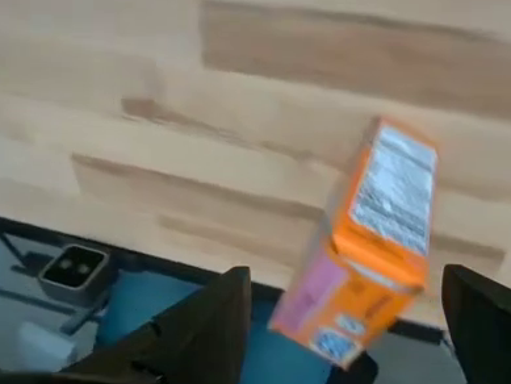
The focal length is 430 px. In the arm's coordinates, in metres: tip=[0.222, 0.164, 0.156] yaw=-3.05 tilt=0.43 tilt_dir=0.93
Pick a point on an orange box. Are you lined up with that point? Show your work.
Orange box: pixel (363, 247)
Going straight down, the gripper lands at: (420, 63)
Gap right in the picture ≈ -0.004 m
Gap up in the picture ≈ -0.033 m
Picture right, in the arm's axes = (cos(yaw), sin(yaw)) = (cos(-3.05), sin(-3.05)) = (-0.996, -0.091)
Picture up, in the arm's axes = (-sin(yaw), cos(yaw)) = (0.091, -0.996)
Move = gap right * picture right + gap up * picture up = -0.004 * (-0.996, -0.091) + (-0.033) * (0.091, -0.996) = (0.001, 0.033) m
New position = tip + move = (0.222, 0.164) + (0.001, 0.033) = (0.223, 0.197) m
Length of the move = sqrt(0.001^2 + 0.033^2) = 0.033 m
Lined up (within 0.02 m)? 0.033 >= 0.02, so no
